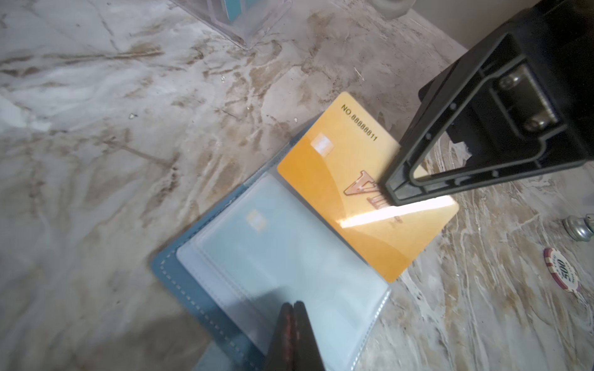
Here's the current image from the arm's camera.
Looking through the camera, the yellow credit card located at (347, 193) is about 112 millimetres away.
Of point (146, 146) and point (110, 36), the one with the larger depth is point (110, 36).
As far as I can tell, point (438, 33) is 378 millimetres from the camera.
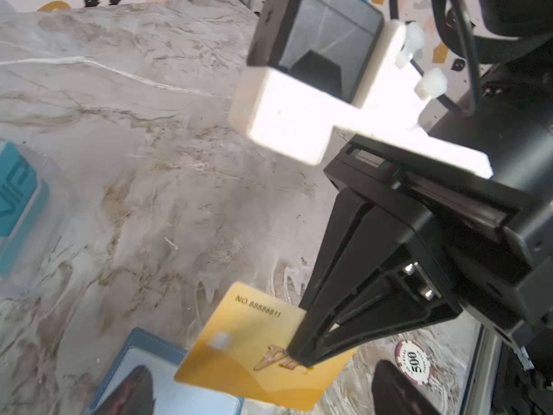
Looking through the camera, the poker chip located at (412, 359) is about 321 millimetres away.
Of point (411, 402) and the yellow credit card located at (246, 371), the one with the larger depth is the yellow credit card located at (246, 371).
As far as I can tell, point (73, 101) is 353 millimetres from the camera.
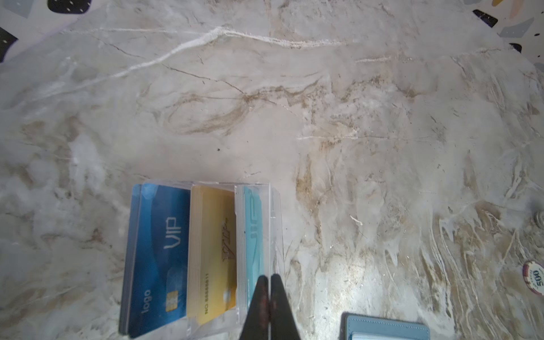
Looking through the camera, the yellow-tan plastic card located at (213, 250) is about 145 millimetres away.
Of point (267, 271) and the dark blue plastic VIP card located at (159, 250), the one with the larger depth is point (267, 271).
As far as I can tell, point (324, 182) is 234 millimetres from the camera.
